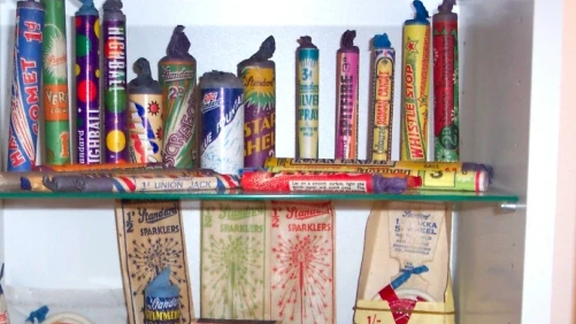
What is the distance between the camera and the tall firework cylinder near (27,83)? 36.3 inches
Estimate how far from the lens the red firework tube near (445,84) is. 37.4 inches
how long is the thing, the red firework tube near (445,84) 4.6 inches
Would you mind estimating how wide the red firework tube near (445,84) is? 0.7 inches
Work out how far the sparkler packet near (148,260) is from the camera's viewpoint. 39.4 inches
